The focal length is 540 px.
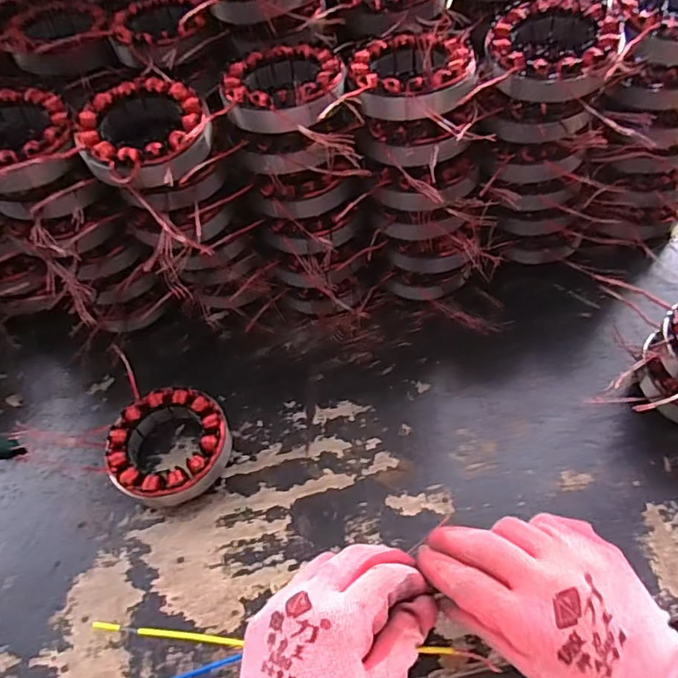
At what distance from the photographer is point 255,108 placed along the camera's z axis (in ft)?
1.188

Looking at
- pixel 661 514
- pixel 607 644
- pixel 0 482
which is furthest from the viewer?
pixel 0 482

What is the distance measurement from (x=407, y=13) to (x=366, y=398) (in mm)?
299

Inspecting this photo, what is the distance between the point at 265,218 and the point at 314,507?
0.223m

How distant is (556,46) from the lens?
1.290 ft

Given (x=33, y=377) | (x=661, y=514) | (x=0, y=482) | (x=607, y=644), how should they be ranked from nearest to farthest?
1. (x=607, y=644)
2. (x=661, y=514)
3. (x=0, y=482)
4. (x=33, y=377)

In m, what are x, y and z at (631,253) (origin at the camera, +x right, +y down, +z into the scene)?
(0.263, -0.077, 0.484)

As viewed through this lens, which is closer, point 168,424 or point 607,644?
point 607,644

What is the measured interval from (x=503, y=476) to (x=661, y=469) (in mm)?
108

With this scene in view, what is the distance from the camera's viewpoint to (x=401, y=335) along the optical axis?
46.5cm

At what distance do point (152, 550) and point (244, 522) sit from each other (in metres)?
0.065

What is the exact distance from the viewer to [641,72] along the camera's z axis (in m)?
0.383

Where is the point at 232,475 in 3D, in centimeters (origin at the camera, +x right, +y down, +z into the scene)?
(-7.9, 10.2, 40.2)

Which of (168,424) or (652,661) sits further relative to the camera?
(168,424)

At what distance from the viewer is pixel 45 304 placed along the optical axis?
49.2cm

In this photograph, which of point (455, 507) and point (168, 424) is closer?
point (455, 507)

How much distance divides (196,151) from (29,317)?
248 millimetres

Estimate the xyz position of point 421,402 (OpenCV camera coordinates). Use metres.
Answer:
(0.065, 0.050, 0.425)

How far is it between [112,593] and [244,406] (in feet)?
0.518

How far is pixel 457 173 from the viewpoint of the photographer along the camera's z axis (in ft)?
1.287

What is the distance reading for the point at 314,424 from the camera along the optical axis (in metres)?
0.422

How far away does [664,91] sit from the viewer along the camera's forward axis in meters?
0.386

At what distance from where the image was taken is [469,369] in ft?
1.445
